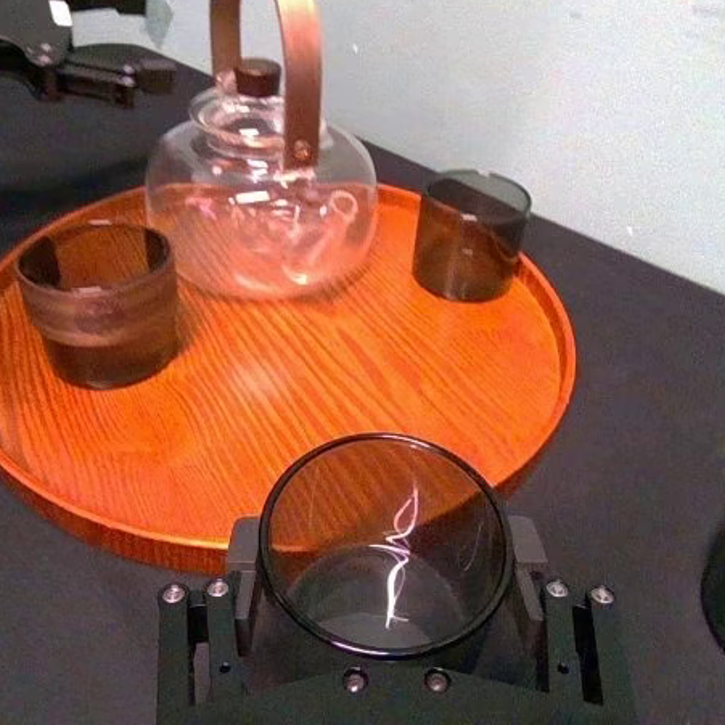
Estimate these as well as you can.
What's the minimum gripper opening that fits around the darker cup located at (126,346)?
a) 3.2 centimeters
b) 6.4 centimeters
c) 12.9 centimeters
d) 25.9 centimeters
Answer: b
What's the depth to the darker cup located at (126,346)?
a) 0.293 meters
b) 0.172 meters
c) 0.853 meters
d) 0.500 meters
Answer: a
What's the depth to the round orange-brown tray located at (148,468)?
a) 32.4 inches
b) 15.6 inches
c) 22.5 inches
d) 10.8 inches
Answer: d
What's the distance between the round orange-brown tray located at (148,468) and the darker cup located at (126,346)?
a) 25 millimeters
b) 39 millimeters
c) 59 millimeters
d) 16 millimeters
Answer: c
